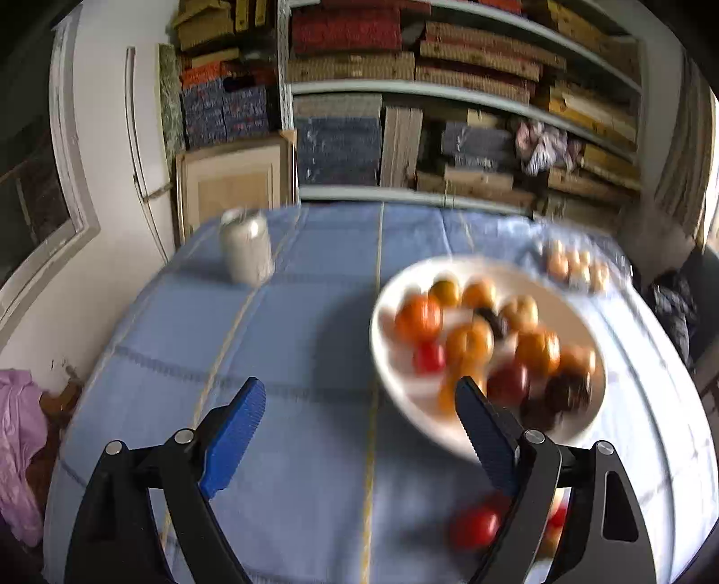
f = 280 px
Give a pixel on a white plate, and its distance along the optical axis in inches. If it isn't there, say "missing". (386,314), 11 in
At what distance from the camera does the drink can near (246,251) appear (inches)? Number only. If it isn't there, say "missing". 12
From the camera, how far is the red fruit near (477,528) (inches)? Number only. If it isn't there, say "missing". 5
